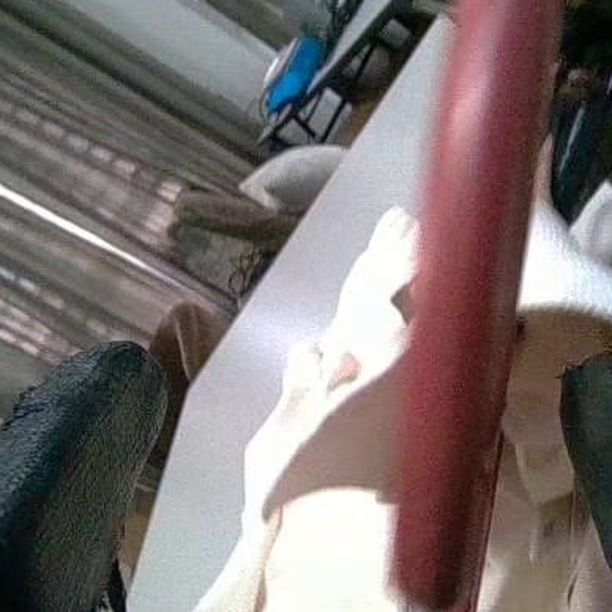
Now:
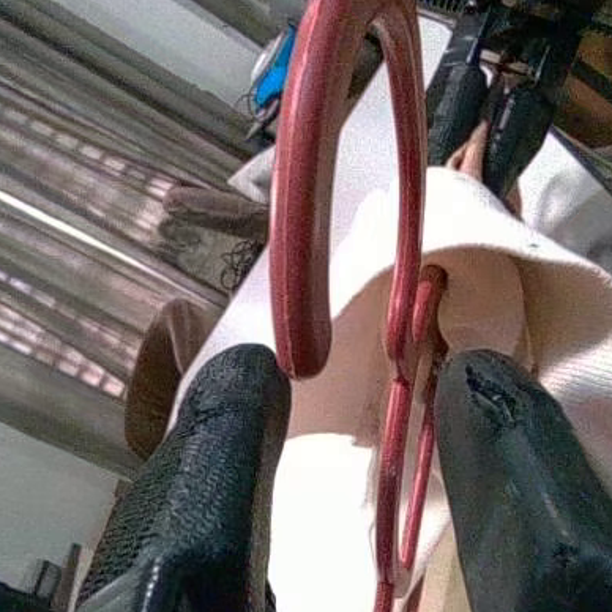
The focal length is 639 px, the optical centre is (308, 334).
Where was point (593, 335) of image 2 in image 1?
out of view
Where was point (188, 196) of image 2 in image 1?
[199, 201]
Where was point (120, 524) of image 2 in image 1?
on the gripper
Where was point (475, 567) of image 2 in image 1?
on the gripper
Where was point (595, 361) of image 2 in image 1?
out of view
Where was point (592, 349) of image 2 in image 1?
out of view
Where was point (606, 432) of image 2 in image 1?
out of view
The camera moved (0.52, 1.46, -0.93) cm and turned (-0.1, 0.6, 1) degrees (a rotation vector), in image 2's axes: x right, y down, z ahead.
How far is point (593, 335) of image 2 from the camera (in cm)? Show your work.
Same point in image 1: out of view, so can't triangulate
Depth by eye ≈ 16.1 cm
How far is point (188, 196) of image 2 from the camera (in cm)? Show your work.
Same point in image 1: (199, 201)
Lens distortion: small
With the camera's turn undone = (199, 201) rotated by (0.1, -0.6, -1) degrees = (190, 202)
Parallax in y = 202 - 196 = 6 px, too small to triangulate
Depth by eye ≈ 118.8 cm
